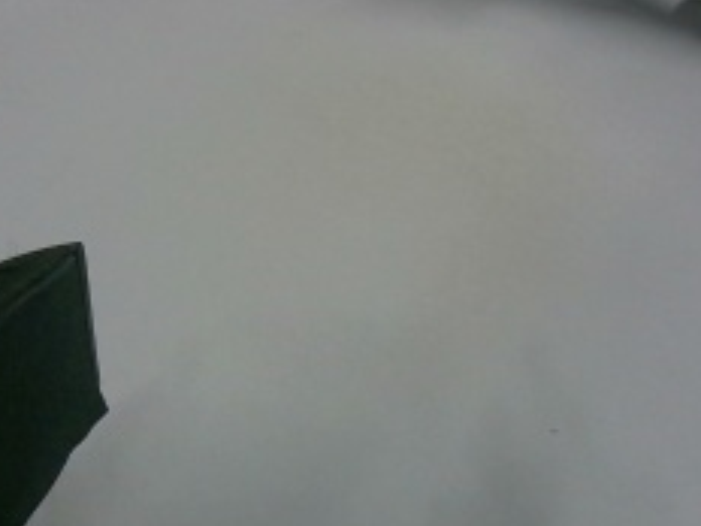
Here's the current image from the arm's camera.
Distance from camera to the point at column 122, row 424: does it exceed 8.8 cm? Return a boolean.
true
Which is at a greater distance from the camera, the point at column 95, row 500 or the point at column 116, row 173?
the point at column 116, row 173
farther from camera: the point at column 255, row 470 or the point at column 566, row 110?
the point at column 566, row 110
